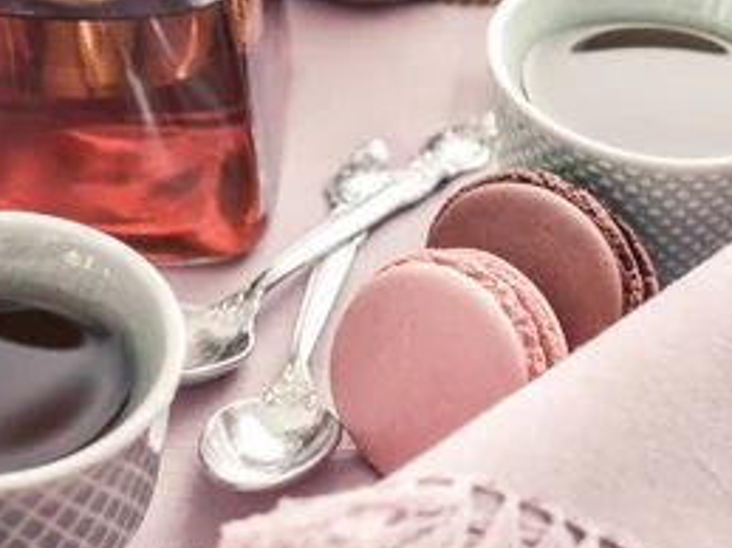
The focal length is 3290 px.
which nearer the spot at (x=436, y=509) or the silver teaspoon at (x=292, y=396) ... spot at (x=436, y=509)
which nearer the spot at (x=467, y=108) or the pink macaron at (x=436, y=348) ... pink macaron at (x=436, y=348)
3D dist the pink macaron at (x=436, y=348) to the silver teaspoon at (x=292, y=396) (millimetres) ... 51
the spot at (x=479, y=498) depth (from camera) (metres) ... 0.63
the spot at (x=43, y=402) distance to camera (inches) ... 26
